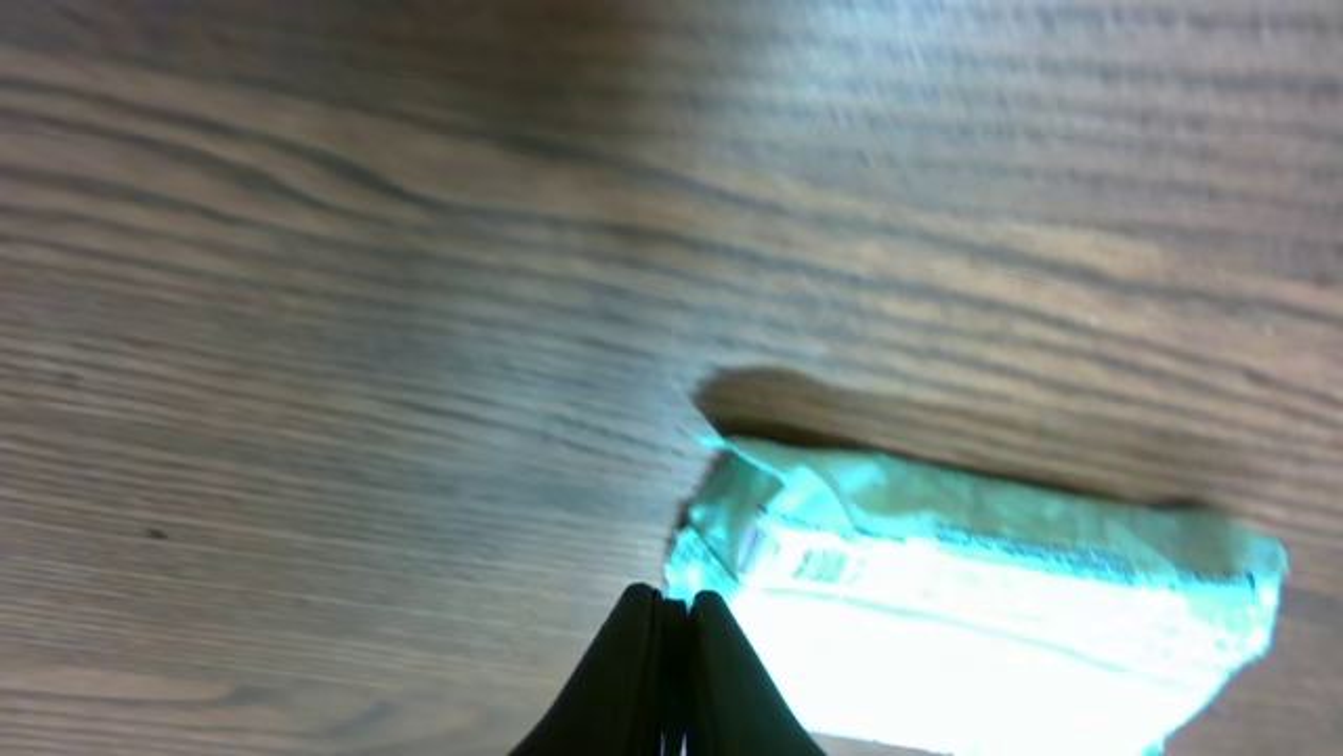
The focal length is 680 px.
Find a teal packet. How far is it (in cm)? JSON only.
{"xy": [995, 618], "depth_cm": 13.7}
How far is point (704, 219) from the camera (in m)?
0.116
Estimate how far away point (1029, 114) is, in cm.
10.6
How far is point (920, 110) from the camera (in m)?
0.106
